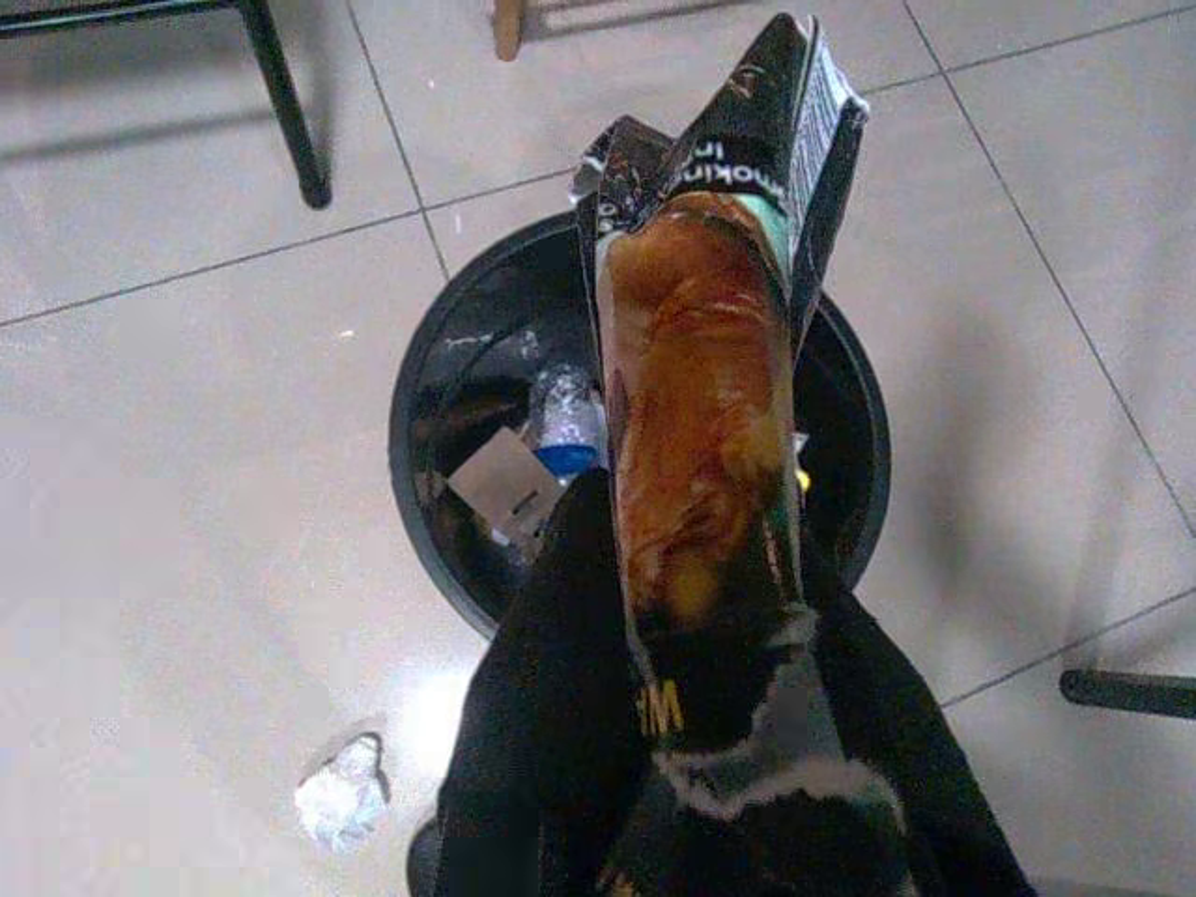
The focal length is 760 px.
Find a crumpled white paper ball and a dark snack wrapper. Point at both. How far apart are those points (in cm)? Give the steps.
Crumpled white paper ball: at (342, 791), depth ~ 53.4 cm
Dark snack wrapper: at (701, 410), depth ~ 6.0 cm
Offset across the image ~ 31.0 cm
Depth offset = 53.4 - 6.0 = 47.4 cm
Straight-line distance = sqrt(offset across the image**2 + depth offset**2) = sqrt(31.0**2 + 47.4**2) = 56.6 cm
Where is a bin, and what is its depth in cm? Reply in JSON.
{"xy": [421, 402], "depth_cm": 38.9}
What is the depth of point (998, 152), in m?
0.77
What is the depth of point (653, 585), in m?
0.06
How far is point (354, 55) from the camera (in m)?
0.70
